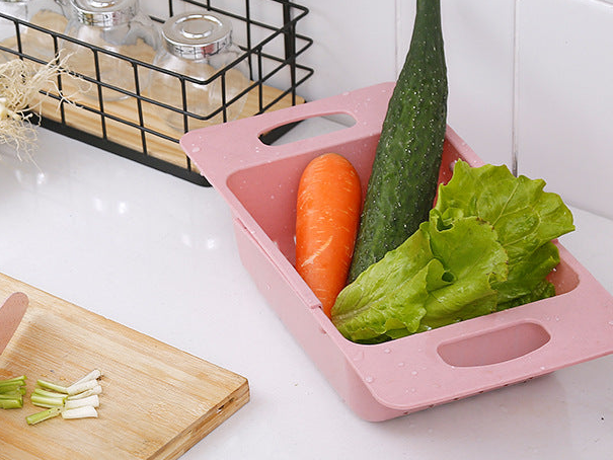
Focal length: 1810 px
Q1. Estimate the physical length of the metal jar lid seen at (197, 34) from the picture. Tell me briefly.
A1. Around 0.06 m long.

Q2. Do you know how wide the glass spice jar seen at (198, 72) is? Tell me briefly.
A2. Maybe 0.08 m.

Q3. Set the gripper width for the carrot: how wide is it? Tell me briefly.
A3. Somewhere near 0.05 m.

